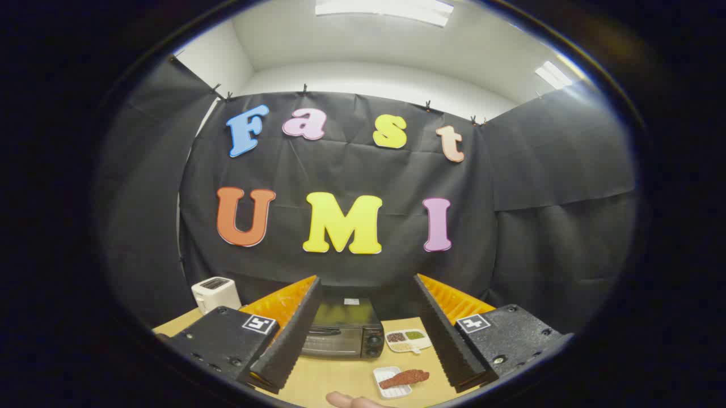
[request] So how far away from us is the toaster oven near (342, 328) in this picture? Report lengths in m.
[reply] 0.35 m
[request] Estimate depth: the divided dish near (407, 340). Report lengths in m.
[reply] 0.48 m
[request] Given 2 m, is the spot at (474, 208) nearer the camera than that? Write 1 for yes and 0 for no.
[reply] 1
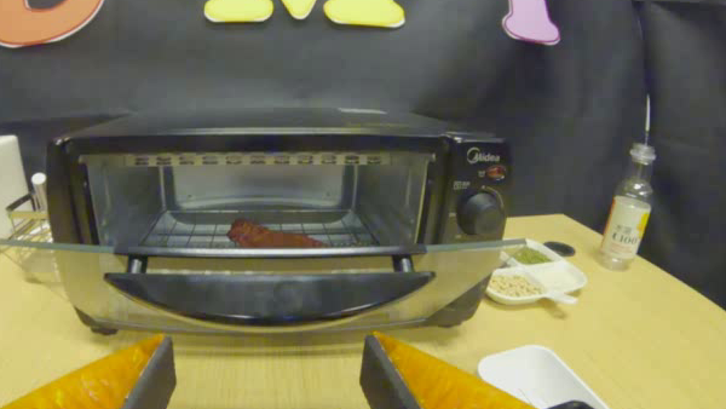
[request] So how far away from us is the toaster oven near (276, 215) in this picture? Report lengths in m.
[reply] 0.46 m
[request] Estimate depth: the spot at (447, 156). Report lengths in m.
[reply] 0.27 m
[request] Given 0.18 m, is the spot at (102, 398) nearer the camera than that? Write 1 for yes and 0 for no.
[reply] 1
